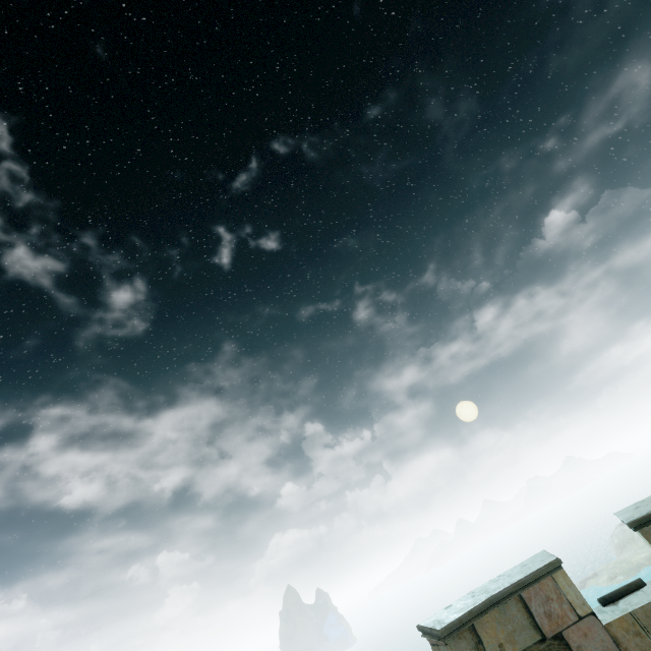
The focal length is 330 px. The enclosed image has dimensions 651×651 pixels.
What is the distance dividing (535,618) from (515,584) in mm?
466

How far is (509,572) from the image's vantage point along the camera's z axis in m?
5.79

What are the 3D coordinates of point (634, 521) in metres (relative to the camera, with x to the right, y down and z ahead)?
(4.97, 3.15, 5.24)

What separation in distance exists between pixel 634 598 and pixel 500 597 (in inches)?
80.7

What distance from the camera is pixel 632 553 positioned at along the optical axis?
7406cm

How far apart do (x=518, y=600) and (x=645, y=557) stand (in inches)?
3854

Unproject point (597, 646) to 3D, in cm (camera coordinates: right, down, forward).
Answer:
(403, 475, 482)

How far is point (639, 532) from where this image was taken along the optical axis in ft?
17.2

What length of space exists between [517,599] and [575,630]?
80 centimetres

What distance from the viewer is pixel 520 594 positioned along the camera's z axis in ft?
17.3

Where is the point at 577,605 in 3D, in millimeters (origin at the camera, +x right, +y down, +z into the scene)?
(3946, 4392, 5102)

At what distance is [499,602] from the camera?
5.24 metres

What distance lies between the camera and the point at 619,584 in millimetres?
63844

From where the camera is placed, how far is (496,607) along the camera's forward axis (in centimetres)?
521

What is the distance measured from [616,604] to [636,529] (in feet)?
4.05

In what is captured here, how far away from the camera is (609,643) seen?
482 centimetres

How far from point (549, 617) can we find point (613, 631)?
2.80ft

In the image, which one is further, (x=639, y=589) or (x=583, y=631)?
(x=639, y=589)

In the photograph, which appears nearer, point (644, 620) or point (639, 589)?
point (644, 620)

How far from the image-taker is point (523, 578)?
5336 millimetres
